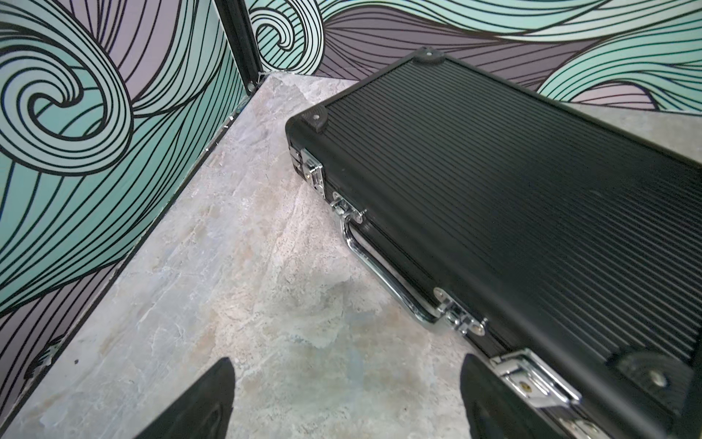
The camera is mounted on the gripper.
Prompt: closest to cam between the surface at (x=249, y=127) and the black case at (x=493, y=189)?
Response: the black case at (x=493, y=189)

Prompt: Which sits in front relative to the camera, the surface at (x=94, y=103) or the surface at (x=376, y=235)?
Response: the surface at (x=376, y=235)

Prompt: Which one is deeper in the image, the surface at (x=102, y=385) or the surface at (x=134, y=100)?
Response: the surface at (x=134, y=100)

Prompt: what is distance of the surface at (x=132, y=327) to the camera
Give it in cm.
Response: ~19.8 cm

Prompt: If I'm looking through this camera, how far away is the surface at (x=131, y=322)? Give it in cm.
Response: ~20.1 cm

